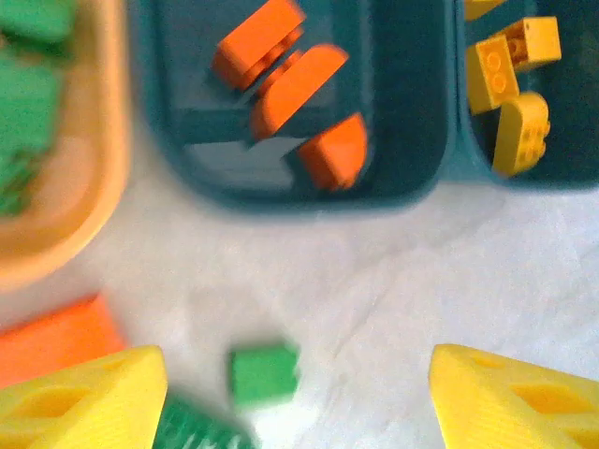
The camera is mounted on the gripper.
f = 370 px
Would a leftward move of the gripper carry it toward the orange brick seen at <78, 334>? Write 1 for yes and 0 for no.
1
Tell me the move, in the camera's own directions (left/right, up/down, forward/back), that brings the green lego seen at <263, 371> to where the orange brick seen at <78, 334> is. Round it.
Left by 8 cm / up by 4 cm / back by 5 cm.
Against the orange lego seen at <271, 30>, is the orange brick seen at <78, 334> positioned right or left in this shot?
Left.
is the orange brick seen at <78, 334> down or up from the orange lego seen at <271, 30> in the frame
Down.
